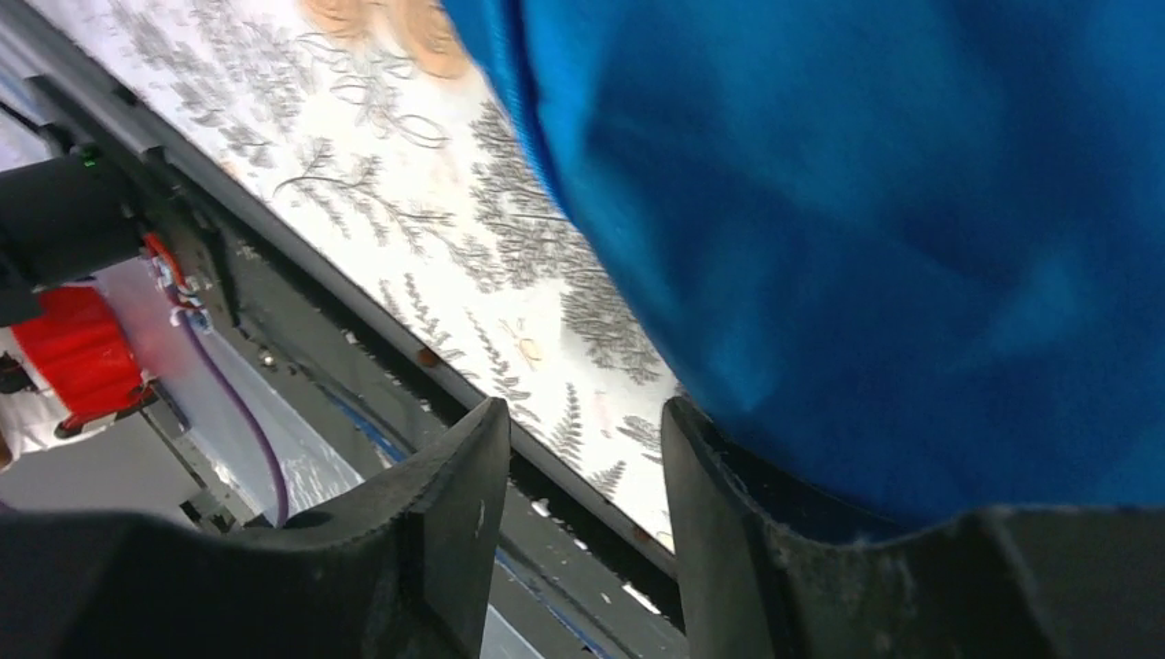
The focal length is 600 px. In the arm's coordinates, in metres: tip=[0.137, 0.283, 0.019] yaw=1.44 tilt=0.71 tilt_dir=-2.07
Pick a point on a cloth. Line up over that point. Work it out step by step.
Cloth: pixel (853, 207)
Spot straight below the gripper: (620, 378)
Offset right in the image ≈ 0.046 m
Offset up in the image ≈ 0.062 m
Image right, in the arm's axes = (cos(yaw), sin(yaw)) = (cos(1.44), sin(1.44)) = (0.130, 0.991)
Image up, in the arm's axes = (-sin(yaw), cos(yaw)) = (-0.991, 0.130)
Move = offset right · image right + offset up · image up = 0.046 · (0.130, 0.991) + 0.062 · (-0.991, 0.130) = (-0.055, 0.054) m
Goal = tip + move = (0.137, 0.283) + (-0.055, 0.054) = (0.082, 0.337) m
Distance to move = √((-0.055)² + 0.054²) = 0.077 m
Lined up before moving (within 0.02 m)? 0.077 ≥ 0.02, so no
